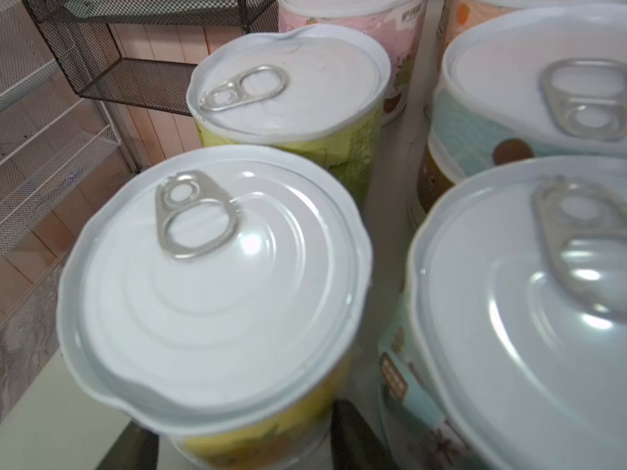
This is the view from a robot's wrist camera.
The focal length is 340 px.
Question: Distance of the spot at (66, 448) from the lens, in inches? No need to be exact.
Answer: The depth is 4 in.

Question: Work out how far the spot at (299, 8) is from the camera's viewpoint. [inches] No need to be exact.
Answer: It's about 6 in away.

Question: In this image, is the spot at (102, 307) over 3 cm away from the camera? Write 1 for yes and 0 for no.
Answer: 1

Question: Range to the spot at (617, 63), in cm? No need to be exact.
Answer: Depth: 12 cm.

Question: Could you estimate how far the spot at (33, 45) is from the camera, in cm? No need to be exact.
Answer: I'd say 49 cm.

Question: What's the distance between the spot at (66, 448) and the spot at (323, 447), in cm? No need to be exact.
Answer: I get 9 cm.

